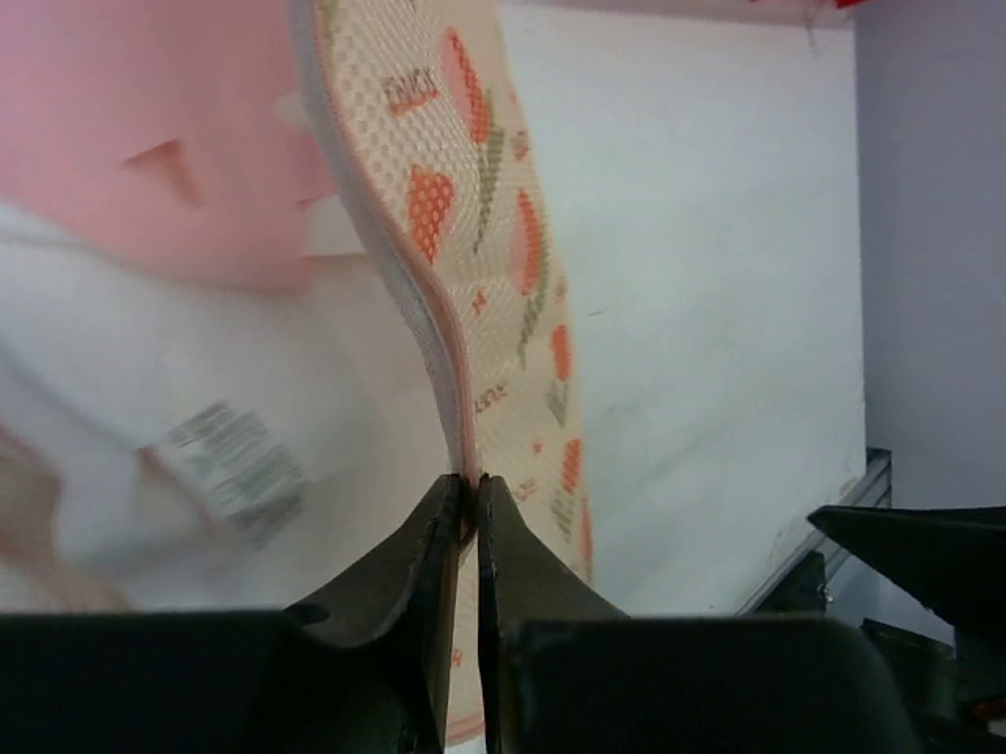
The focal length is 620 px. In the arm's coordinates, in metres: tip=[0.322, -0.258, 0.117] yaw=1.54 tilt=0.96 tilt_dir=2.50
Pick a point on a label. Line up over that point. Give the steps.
Label: at (238, 456)
Going straight down, the gripper lands at: (305, 423)
Error right in the image ≈ -0.025 m
Error up in the image ≈ -0.010 m
Image right, in the arm's axes = (cos(yaw), sin(yaw)) = (cos(1.54), sin(1.54)) = (0.031, 1.000)
Image up, in the arm's axes = (-sin(yaw), cos(yaw)) = (-1.000, 0.031)
Move = error right × image right + error up × image up = -0.025 × (0.031, 1.000) + (-0.010) × (-1.000, 0.031) = (0.009, -0.025) m
Goal = tip + move = (0.322, -0.258) + (0.009, -0.025) = (0.331, -0.283) m
Distance to move = √(0.009² + (-0.025)²) = 0.027 m
Lined up before moving (within 0.02 m)? 0.027 ≥ 0.02, so no
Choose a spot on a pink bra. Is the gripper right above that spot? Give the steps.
Pink bra: at (150, 150)
Going straight down, the gripper lands at: (305, 423)
Error right in the image ≈ -0.048 m
Error up in the image ≈ 0.091 m
Image right, in the arm's axes = (cos(yaw), sin(yaw)) = (cos(1.54), sin(1.54)) = (0.031, 1.000)
Image up, in the arm's axes = (-sin(yaw), cos(yaw)) = (-1.000, 0.031)
Move = error right × image right + error up × image up = -0.048 × (0.031, 1.000) + 0.091 × (-1.000, 0.031) = (-0.092, -0.045) m
Goal = tip + move = (0.322, -0.258) + (-0.092, -0.045) = (0.230, -0.303) m
Distance to move = √((-0.092)² + (-0.045)²) = 0.102 m
Lined up (within 0.02 m)? 0.102 ≥ 0.02, so no
